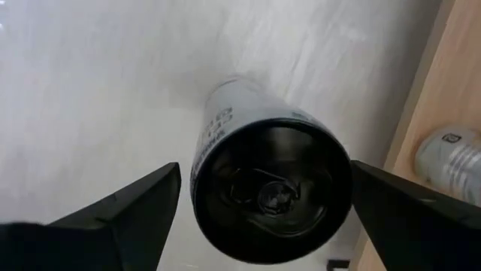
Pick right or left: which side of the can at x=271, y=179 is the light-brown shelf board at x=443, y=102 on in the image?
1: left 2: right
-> 2
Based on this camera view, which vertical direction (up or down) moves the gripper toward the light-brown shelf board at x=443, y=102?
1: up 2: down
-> 1
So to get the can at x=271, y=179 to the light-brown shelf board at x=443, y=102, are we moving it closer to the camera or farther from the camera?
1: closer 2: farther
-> 2
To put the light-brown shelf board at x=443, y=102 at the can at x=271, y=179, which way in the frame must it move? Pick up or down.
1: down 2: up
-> 1
